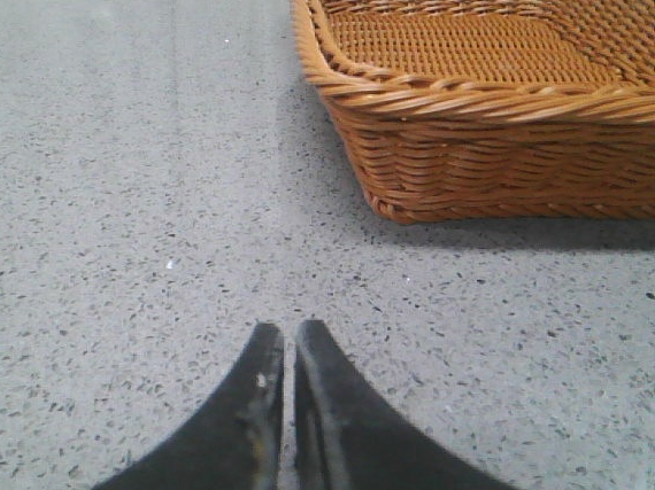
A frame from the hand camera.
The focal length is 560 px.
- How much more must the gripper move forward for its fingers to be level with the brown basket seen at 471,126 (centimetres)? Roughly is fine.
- 9 centimeters
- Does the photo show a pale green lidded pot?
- no
